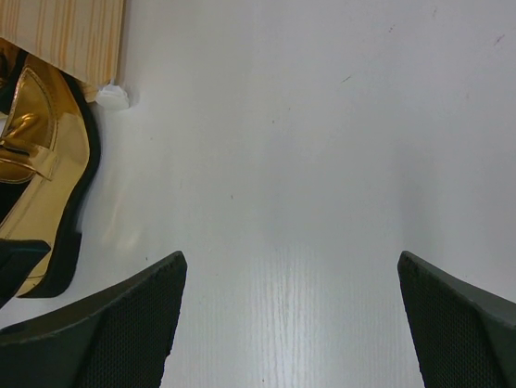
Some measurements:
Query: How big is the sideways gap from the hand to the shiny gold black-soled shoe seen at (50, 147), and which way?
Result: Roughly 26 cm to the left for the shiny gold black-soled shoe seen at (50, 147).
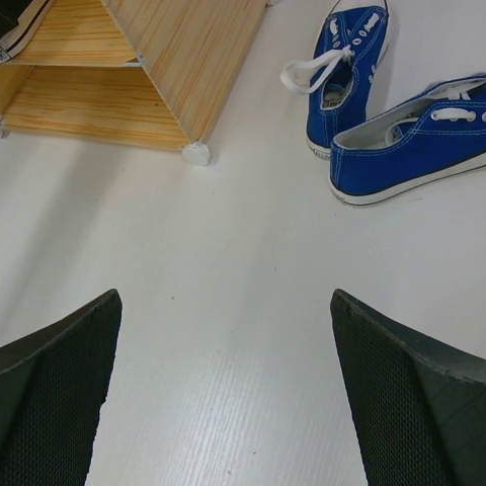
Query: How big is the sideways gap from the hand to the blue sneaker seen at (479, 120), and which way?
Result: Roughly 24 cm to the right for the blue sneaker seen at (479, 120).
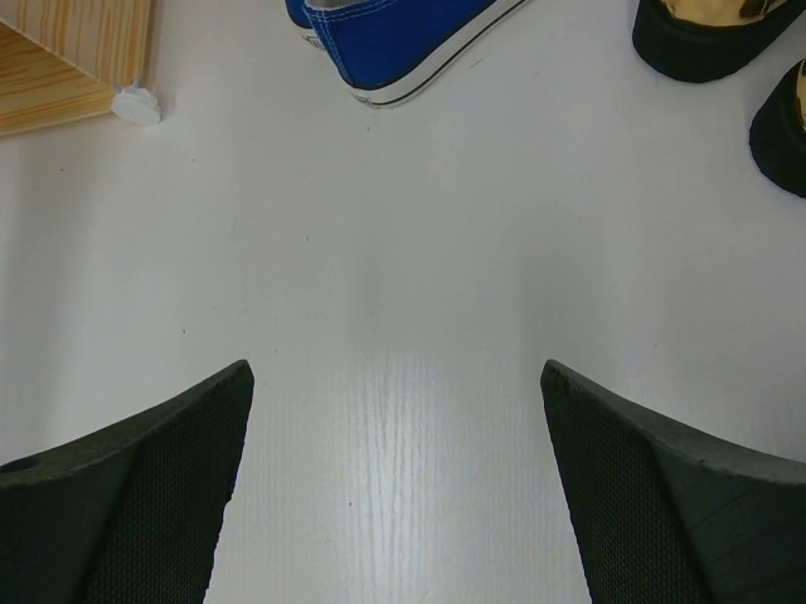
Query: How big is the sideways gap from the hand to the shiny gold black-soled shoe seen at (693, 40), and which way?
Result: Roughly 15 cm to the right for the shiny gold black-soled shoe seen at (693, 40).
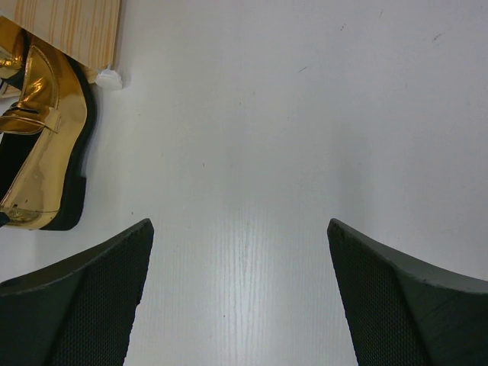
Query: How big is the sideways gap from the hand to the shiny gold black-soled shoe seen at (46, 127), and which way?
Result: Roughly 25 cm to the left for the shiny gold black-soled shoe seen at (46, 127).
